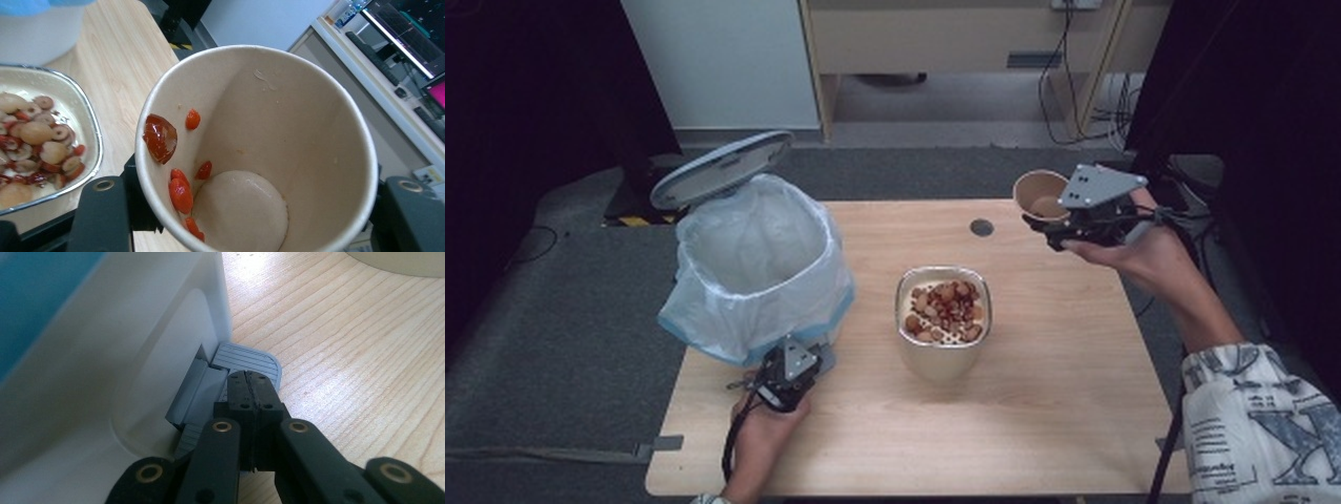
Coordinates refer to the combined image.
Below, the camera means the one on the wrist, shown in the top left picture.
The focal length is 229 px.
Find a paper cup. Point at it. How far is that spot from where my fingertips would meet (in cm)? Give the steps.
Where the fingertips would meet: at (239, 139), depth ≈ 11.2 cm
Paper cup: at (262, 136), depth ≈ 15.0 cm
Forward = object depth - fingertip depth = 15.0 - 11.2 = 3.8 cm
Right of the fingertips ≈ 1.8 cm
Down from the fingertips ≈ 0.1 cm
Total distance = √(forward² + right² + down²) = √(3.8² + 1.8² + 0.1²) = 4.2 cm
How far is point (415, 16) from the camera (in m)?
1.332
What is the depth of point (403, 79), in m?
1.494
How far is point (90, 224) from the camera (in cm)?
5.4
